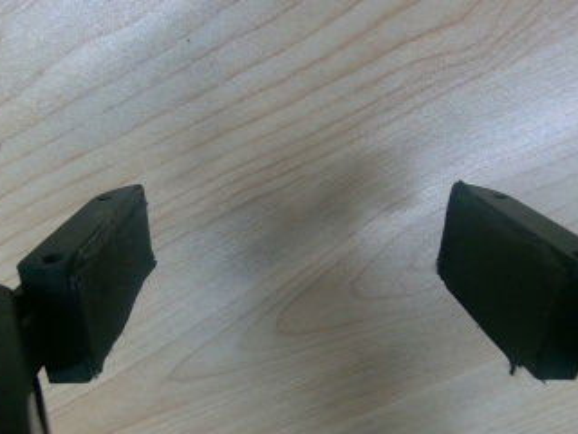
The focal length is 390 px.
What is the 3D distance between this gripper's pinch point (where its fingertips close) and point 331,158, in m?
0.03

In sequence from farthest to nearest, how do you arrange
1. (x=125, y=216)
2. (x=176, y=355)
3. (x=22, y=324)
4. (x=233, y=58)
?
(x=176, y=355) → (x=233, y=58) → (x=125, y=216) → (x=22, y=324)

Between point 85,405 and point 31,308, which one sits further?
point 85,405

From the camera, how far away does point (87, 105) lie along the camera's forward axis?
0.12 metres

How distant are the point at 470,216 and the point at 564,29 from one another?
0.07 metres

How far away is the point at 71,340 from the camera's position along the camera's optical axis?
70 millimetres

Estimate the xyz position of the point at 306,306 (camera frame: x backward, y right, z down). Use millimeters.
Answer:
(-140, 6, 32)

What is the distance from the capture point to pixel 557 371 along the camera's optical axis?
7.6 cm

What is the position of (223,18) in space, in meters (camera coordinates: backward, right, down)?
(-0.117, -0.020, -0.060)

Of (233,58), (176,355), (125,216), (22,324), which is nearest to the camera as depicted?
(22,324)

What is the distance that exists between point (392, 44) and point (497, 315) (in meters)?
0.08

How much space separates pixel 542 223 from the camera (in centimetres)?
8.1

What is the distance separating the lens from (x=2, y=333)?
59mm

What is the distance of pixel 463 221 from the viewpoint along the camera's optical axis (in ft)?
0.32

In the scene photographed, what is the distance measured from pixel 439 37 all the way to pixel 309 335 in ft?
0.35

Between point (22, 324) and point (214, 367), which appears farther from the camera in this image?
point (214, 367)

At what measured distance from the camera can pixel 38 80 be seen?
12.1 centimetres

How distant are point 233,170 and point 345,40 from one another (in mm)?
53

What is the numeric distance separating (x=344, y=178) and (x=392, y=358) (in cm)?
6.9

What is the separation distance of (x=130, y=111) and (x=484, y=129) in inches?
4.41

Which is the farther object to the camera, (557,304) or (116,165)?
(116,165)

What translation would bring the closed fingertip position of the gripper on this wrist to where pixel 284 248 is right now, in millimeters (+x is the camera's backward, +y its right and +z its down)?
(-27, -1, 15)

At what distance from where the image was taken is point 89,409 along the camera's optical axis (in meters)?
0.15

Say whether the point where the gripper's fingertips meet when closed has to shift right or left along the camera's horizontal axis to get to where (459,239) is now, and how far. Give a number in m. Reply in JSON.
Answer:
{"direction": "right", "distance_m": 0.043}

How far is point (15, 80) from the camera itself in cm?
12.1

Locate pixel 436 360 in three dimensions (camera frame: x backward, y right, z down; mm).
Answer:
(-145, 53, 52)

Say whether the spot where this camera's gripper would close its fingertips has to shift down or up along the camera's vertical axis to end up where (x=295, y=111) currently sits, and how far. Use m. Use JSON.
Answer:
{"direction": "up", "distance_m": 0.029}
